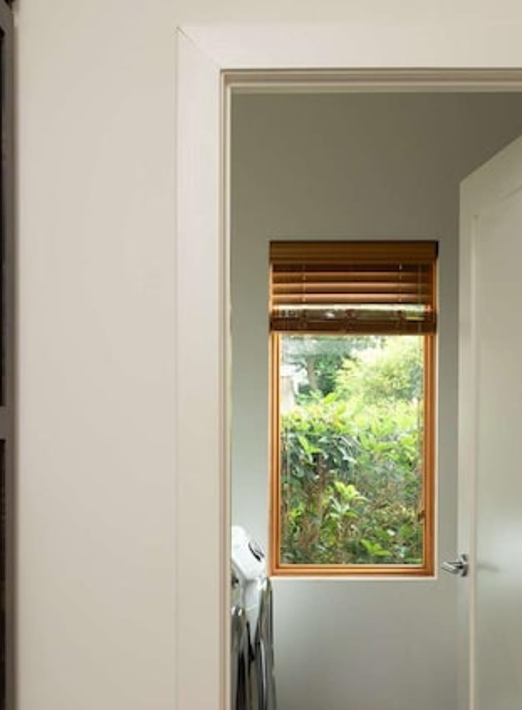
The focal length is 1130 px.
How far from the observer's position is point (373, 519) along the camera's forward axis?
445 centimetres

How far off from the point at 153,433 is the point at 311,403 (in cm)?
217

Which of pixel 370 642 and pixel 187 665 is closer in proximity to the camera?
pixel 187 665

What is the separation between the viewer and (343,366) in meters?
4.47

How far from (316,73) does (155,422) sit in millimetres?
796

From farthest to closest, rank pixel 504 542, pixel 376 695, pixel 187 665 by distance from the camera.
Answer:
pixel 376 695, pixel 504 542, pixel 187 665

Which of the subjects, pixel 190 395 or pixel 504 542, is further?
pixel 504 542

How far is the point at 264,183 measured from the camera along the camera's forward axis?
177 inches

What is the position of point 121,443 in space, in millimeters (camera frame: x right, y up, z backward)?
(-288, -185, -2339)

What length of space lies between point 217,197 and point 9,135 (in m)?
0.43

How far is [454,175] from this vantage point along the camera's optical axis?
4.50 meters

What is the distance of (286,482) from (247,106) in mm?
1486

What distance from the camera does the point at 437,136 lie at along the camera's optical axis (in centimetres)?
451

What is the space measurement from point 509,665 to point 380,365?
1824mm

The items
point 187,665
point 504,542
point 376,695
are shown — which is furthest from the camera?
point 376,695

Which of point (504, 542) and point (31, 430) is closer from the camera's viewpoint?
point (31, 430)

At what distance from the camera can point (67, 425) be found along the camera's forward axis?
92.3 inches

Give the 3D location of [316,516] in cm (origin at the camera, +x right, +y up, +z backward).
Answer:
(22, -64, -445)

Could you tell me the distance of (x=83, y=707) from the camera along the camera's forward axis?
2.29 meters

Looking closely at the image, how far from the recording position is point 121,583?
232 cm

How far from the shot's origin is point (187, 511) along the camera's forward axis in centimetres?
231

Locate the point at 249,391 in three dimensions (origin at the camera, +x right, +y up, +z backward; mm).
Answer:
(-45, -147, -4419)

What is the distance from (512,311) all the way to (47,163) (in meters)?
1.23
